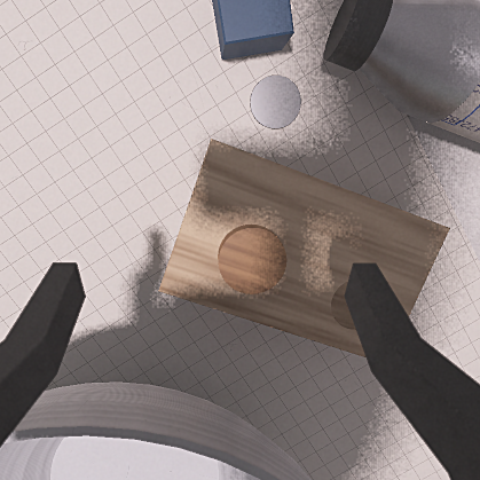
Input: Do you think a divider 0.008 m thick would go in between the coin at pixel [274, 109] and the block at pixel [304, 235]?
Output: yes
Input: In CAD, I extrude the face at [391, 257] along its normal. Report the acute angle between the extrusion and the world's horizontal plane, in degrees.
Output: about 90°
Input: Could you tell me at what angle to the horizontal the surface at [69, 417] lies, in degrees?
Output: about 84°
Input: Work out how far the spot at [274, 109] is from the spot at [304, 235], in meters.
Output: about 0.062 m
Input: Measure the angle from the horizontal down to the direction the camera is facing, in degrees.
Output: about 77°
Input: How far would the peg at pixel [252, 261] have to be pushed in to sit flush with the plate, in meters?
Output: about 0.008 m
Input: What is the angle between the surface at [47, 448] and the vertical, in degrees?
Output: about 45°
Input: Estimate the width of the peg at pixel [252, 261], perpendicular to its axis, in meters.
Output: about 0.027 m
